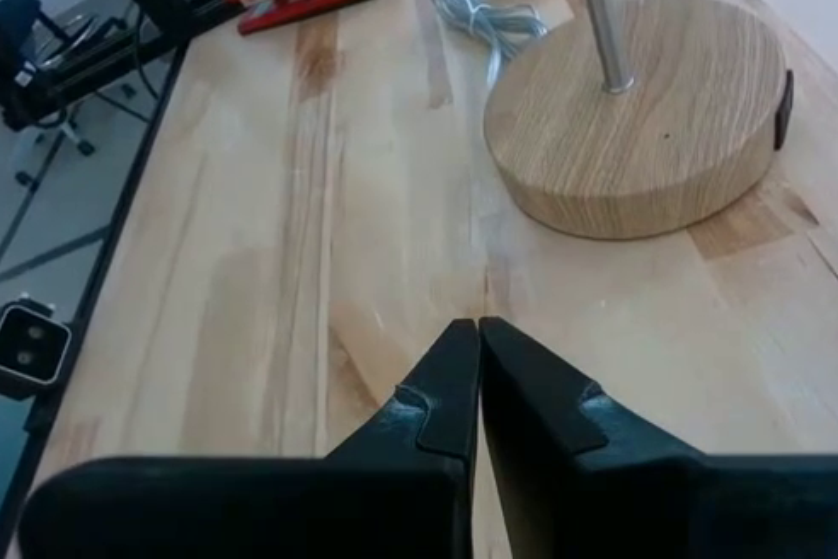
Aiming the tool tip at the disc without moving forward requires 3.2 inches right and 1.0 inches up.
